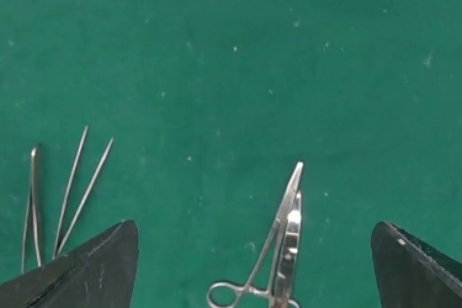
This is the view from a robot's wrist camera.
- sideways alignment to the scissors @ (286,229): 1.9 centimeters to the right
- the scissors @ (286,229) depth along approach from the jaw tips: 9.3 centimeters
